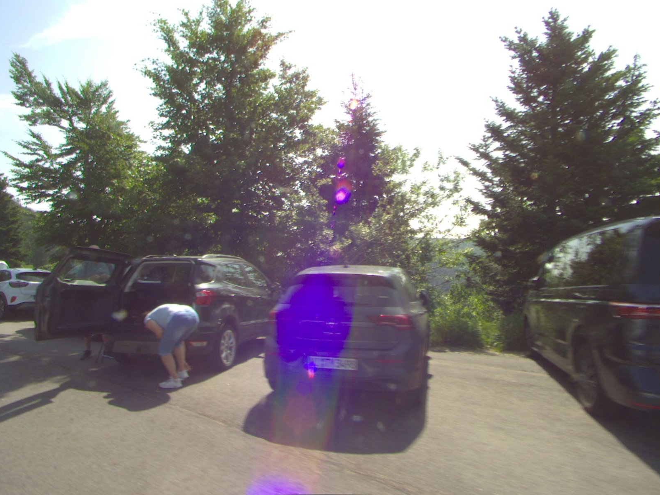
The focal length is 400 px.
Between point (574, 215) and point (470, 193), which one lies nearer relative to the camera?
point (574, 215)

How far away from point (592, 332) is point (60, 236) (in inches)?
686

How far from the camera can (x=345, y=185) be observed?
15.4 metres

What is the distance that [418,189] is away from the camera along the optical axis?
12930mm

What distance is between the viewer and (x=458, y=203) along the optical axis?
1192cm

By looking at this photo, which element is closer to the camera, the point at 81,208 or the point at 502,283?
the point at 502,283

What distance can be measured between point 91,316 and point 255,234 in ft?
21.1

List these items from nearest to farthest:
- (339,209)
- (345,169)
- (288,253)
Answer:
(339,209), (288,253), (345,169)

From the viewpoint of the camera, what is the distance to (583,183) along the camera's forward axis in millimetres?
10340

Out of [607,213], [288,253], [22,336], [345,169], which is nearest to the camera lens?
[22,336]

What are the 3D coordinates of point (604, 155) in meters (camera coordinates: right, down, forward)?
(6.39, -2.05, 9.59)

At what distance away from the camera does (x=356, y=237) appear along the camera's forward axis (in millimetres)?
11833

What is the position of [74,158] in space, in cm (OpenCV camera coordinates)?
(-999, -335, 1573)

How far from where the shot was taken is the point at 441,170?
10.6 meters

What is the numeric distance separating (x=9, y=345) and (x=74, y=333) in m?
3.66

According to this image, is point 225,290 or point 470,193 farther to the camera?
point 470,193

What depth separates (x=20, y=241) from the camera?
126 feet

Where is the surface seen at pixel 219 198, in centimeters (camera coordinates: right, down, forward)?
(-312, -132, 1141)

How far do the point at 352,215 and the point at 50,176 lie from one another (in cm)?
1253

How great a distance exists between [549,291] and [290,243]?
33.3 feet

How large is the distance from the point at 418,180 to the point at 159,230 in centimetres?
830

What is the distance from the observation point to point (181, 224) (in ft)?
37.7

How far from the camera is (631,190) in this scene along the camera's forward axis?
9560 mm
